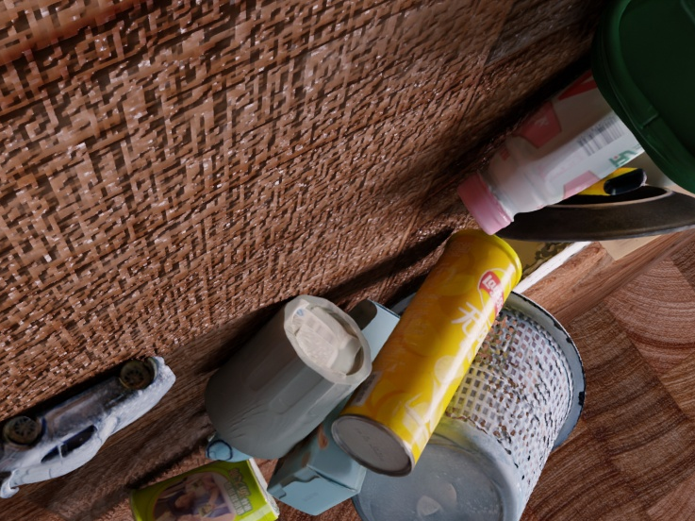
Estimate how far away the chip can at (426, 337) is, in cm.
69.1
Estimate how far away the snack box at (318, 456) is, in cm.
72.3
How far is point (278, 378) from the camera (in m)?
0.615
